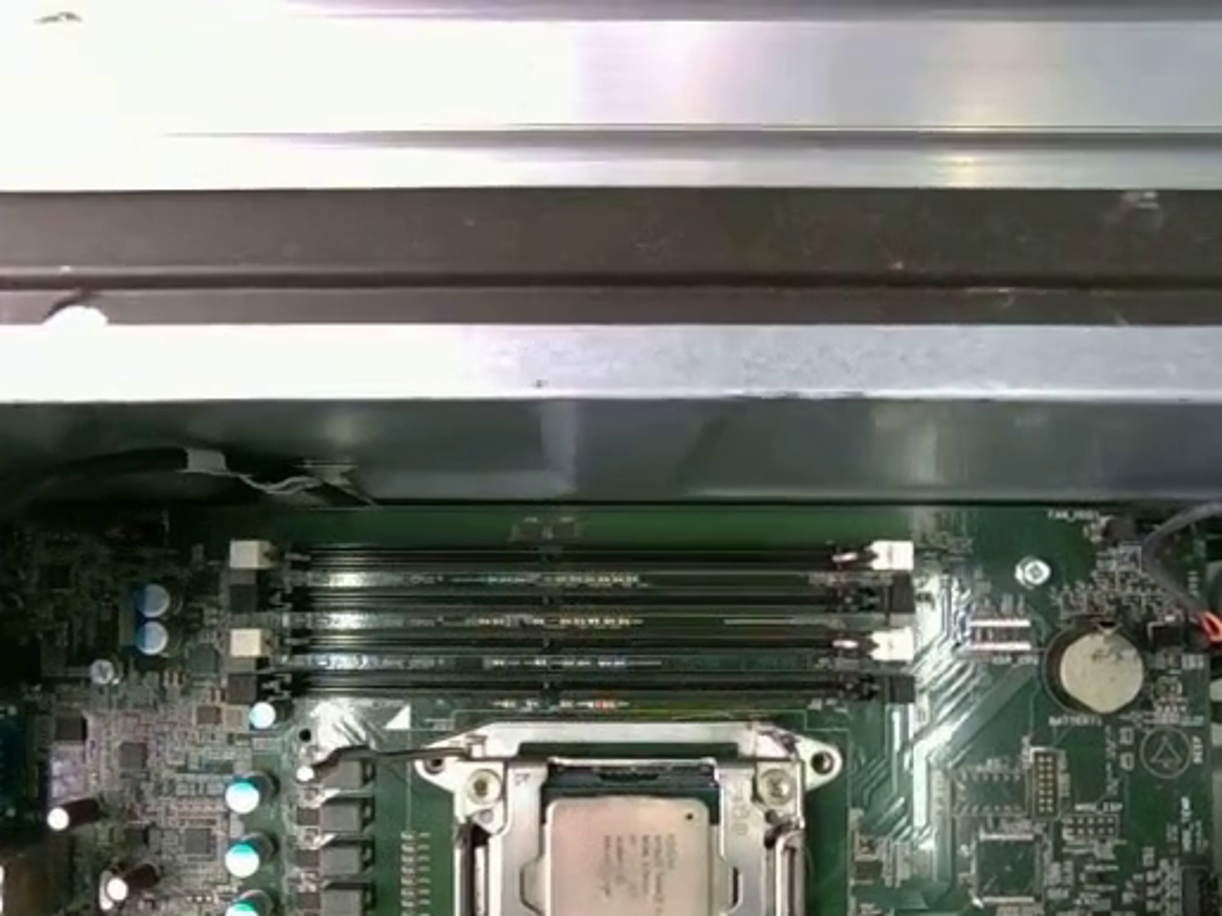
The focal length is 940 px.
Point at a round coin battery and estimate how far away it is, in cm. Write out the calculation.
Location: (1095, 672)
Opposite edges: (1042, 658), (1142, 676)
Span in pixels = √((1142 - 1042)² + (676 - 658)²) = 102 px
Physical span ≈ 2.3 cm
Depth = focal length × physical span / span in pixels = 940 × 2.3 / 102 = 21.2 cm
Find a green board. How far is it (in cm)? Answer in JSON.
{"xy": [1000, 810], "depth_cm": 22.8}
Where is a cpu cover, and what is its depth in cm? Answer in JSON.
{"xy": [489, 881], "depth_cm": 22.2}
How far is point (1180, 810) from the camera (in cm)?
22.8
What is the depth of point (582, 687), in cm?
22.9
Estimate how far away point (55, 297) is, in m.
0.083
